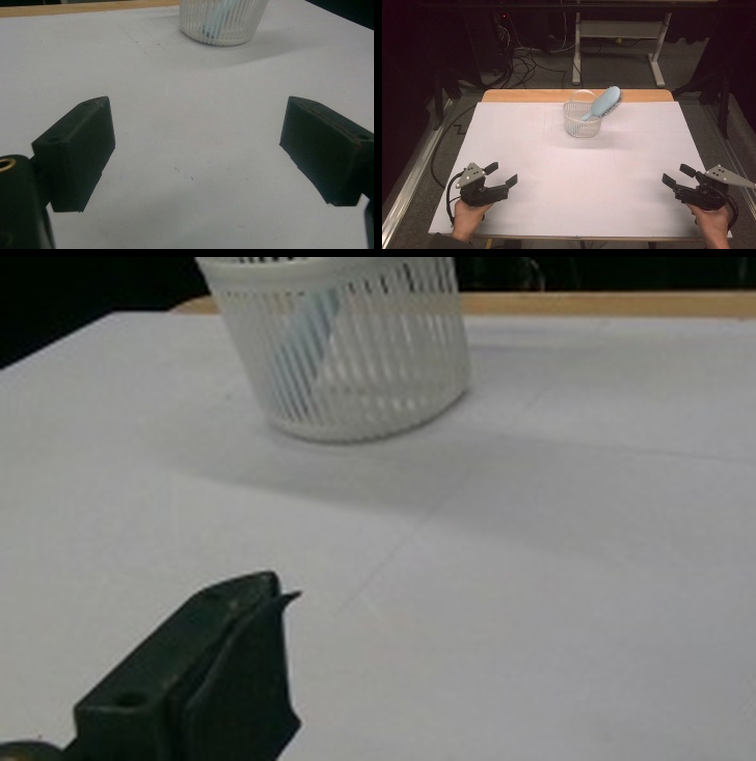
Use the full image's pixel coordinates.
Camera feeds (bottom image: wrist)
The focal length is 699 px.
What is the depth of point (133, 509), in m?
0.356
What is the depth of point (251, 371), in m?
0.367
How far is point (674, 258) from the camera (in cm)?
160.0
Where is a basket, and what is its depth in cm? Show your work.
Location: (344, 332)
Opposite edges: (236, 342), (460, 303)
Span in pixels = sqrt((460 - 236)**2 + (342 - 303)**2) = 227 px
True span ~ 11.4 cm
Depth = focal length * true span / span in pixels = 699 * 11.4 / 227 = 35.1 cm
